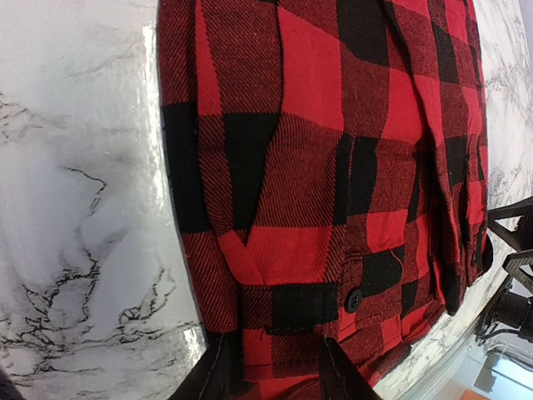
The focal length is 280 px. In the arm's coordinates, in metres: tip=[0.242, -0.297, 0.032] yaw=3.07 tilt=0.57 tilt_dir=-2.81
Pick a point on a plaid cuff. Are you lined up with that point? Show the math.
Plaid cuff: pixel (304, 304)
Where the gripper would land: (270, 347)
Error right in the image: about 0.013 m
Error up in the image: about 0.016 m
Image right, in the arm's axes = (cos(yaw), sin(yaw)) = (cos(3.07), sin(3.07)) = (-0.997, 0.072)
Image up, in the arm's axes = (-sin(yaw), cos(yaw)) = (-0.072, -0.997)
Move = error right * image right + error up * image up = 0.013 * (-0.997, 0.072) + 0.016 * (-0.072, -0.997) = (-0.014, -0.015) m
New position = tip + move = (0.242, -0.297) + (-0.014, -0.015) = (0.228, -0.312) m
Length of the move = sqrt((-0.014)^2 + (-0.015)^2) = 0.021 m
Lined up (within 0.02 m)? 0.021 >= 0.02, so no
